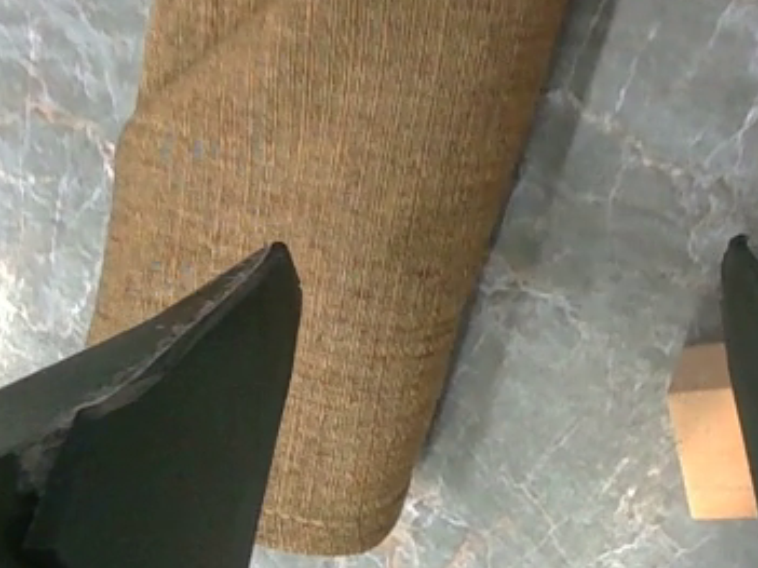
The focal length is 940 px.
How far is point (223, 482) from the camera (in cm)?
11.3
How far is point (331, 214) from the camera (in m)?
0.18
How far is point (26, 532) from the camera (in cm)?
6.9
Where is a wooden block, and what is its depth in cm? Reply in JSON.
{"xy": [713, 430], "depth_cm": 16.7}
